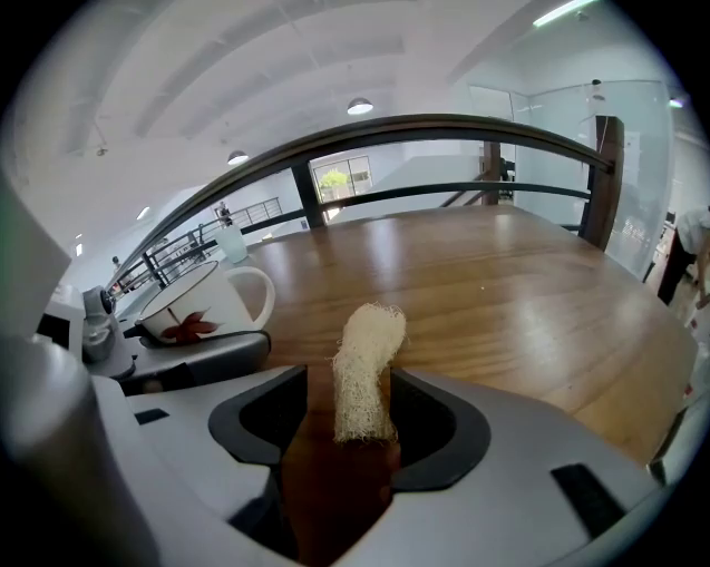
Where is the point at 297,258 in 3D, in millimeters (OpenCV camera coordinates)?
(-120, -51, 336)

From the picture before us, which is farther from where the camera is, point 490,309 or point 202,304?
point 490,309

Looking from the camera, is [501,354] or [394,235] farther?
[394,235]

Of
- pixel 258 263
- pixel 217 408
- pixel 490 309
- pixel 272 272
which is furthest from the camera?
pixel 258 263

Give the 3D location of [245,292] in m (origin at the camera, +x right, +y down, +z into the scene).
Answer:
(-0.192, 0.016, 0.266)

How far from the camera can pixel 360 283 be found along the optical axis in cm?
21.5

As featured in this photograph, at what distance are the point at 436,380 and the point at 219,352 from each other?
0.390 ft

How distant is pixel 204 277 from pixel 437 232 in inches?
13.91

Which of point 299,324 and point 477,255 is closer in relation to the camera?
point 299,324

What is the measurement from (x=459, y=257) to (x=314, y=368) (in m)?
0.23

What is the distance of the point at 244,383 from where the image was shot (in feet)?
0.20

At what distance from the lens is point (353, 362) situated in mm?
93

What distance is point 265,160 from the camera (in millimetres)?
439

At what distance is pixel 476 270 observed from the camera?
0.616 feet

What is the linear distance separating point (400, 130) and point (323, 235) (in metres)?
0.39

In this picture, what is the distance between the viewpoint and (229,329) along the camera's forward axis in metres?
0.11

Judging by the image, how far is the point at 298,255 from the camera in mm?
347

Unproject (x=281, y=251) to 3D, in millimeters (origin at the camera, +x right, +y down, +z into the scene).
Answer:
(-187, -83, 406)

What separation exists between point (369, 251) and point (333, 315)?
0.15 meters

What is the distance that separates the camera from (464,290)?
165mm

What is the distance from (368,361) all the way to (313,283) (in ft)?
0.55

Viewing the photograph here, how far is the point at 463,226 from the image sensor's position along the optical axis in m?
0.31

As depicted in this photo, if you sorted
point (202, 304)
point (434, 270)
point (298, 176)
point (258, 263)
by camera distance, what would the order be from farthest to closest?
point (298, 176) > point (258, 263) > point (434, 270) > point (202, 304)
